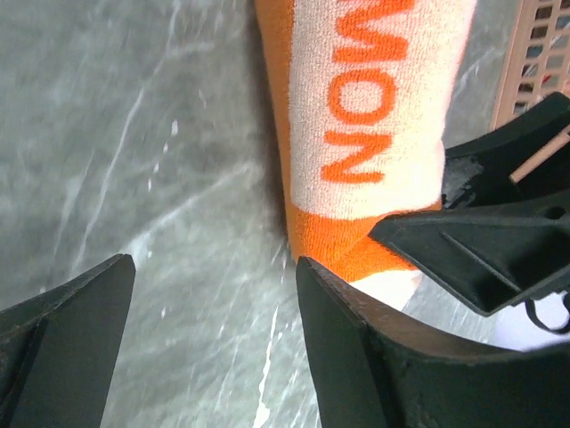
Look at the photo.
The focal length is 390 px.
From the fingertips, the distance to the orange towel at (364, 55) comes to 10.8 centimetres.
